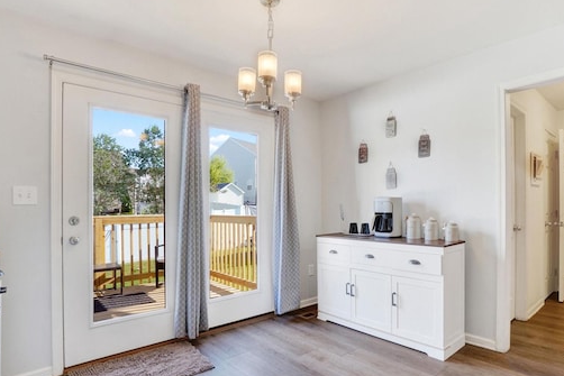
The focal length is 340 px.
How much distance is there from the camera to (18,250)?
7.82 ft

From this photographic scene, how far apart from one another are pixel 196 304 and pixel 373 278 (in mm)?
1578

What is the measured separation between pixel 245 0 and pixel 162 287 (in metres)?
2.32

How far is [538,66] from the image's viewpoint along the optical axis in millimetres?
2407

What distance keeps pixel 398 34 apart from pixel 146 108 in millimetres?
2101

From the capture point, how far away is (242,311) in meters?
3.41

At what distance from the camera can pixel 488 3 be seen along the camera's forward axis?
2.12 meters

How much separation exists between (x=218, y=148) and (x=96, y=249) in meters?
1.35

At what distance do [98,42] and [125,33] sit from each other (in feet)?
0.85

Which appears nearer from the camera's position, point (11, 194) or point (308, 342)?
point (11, 194)

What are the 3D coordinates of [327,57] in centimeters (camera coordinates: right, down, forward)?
(41, -114, 300)

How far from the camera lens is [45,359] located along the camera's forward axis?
2414 millimetres

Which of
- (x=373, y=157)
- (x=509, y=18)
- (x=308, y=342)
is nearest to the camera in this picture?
(x=509, y=18)

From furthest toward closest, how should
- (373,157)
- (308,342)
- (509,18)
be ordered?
1. (373,157)
2. (308,342)
3. (509,18)

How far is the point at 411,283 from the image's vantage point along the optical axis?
8.55 feet

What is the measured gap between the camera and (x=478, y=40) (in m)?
2.58

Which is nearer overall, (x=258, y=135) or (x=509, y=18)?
(x=509, y=18)

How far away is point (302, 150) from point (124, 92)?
1.92 metres

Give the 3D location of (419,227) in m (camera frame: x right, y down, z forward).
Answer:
(1.25, 0.36, 2.93)

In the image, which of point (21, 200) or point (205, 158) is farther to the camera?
point (205, 158)

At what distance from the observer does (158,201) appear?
2.98 meters

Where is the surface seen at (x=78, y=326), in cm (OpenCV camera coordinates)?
(-149, 102, 256)

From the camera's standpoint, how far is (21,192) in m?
2.42
